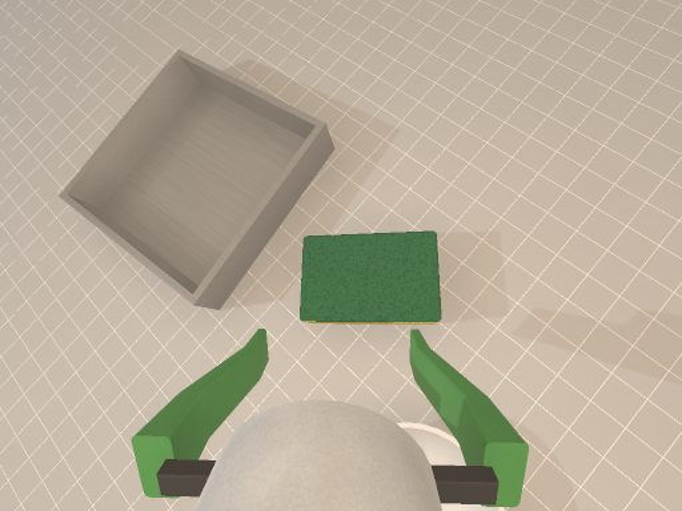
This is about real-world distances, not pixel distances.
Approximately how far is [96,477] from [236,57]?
1.295ft

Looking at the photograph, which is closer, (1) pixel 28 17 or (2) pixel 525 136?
(2) pixel 525 136

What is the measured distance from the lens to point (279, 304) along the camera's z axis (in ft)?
0.892

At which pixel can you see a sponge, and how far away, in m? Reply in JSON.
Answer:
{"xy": [370, 278], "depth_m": 0.233}

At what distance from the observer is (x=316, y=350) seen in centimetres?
25.7

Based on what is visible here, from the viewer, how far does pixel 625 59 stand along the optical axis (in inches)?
10.72

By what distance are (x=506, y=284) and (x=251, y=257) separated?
0.198 meters

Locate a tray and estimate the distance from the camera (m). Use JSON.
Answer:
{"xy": [200, 177], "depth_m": 0.313}

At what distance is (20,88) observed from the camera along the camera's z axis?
0.393 meters

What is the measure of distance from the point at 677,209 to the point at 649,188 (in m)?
0.022

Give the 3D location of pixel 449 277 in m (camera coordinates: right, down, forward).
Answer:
(0.082, 0.017, 0.253)

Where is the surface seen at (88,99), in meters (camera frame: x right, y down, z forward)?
(-0.277, -0.172, 0.369)

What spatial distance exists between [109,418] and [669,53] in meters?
0.535

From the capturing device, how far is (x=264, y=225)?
26.8 cm

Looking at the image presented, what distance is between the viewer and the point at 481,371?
0.234m

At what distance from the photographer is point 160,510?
24.8cm

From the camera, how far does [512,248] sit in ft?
0.823

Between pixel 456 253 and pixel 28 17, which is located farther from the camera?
pixel 28 17

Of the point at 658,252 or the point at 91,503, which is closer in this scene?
the point at 658,252
